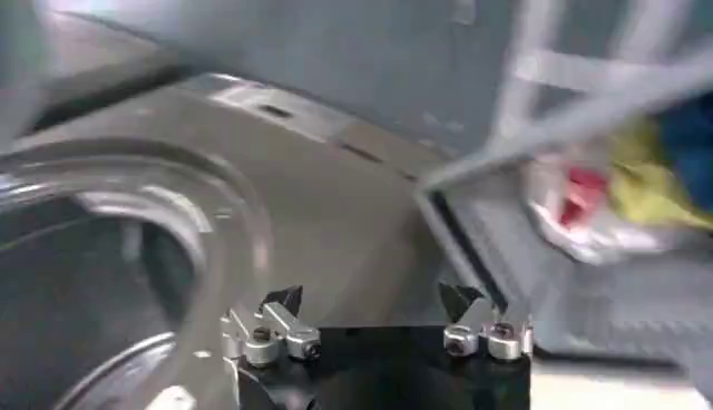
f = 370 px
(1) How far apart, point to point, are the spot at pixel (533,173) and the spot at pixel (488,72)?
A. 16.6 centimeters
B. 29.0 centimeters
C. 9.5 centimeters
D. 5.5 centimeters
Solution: A
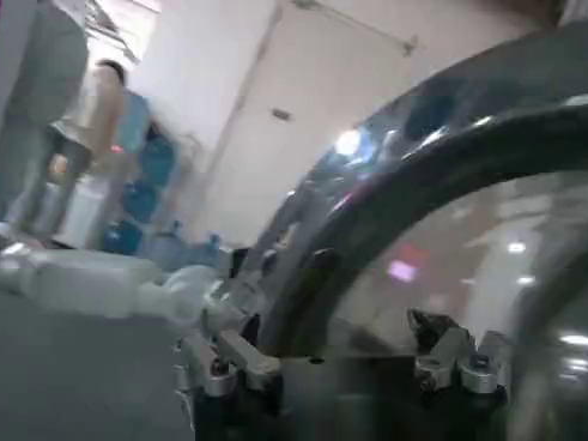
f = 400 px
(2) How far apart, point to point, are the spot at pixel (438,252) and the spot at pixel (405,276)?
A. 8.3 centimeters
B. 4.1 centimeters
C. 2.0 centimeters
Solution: C
